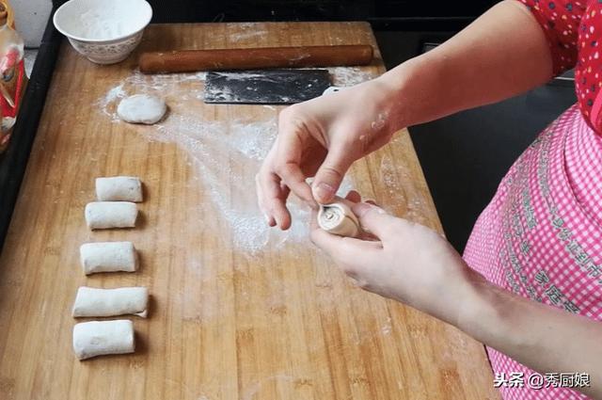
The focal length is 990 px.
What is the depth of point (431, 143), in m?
1.48
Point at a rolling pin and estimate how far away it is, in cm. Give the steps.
Pixel: (256, 57)
Edge pixels: (139, 63), (372, 54)
Apparent size = √((372 − 139)² + (63 − 54)²) = 233 px
True size ≈ 30.2 cm
Depth = focal length × true size / apparent size = 990 × 30.2 / 233 = 128.3 cm
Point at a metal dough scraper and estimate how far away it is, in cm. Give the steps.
Pixel: (265, 86)
Edge pixels: (205, 88), (329, 83)
Apparent size = √((329 − 205)² + (88 − 83)²) = 124 px
True size ≈ 15.9 cm
Depth = focal length × true size / apparent size = 990 × 15.9 / 124 = 126.9 cm
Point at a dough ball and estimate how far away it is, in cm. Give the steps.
Pixel: (141, 109)
Edge pixels: (117, 109), (166, 108)
Apparent size = √((166 − 117)² + (109 − 108)²) = 49 px
True size ≈ 6.1 cm
Depth = focal length × true size / apparent size = 990 × 6.1 / 49 = 123.2 cm
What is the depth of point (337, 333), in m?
1.04
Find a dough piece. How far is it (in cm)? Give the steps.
Pixel: (111, 301)
Edge pixels: (73, 304), (148, 300)
Apparent size = √((148 − 73)² + (304 − 300)²) = 75 px
True size ≈ 7.7 cm
Depth = focal length × true size / apparent size = 990 × 7.7 / 75 = 101.6 cm
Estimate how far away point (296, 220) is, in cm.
113.6
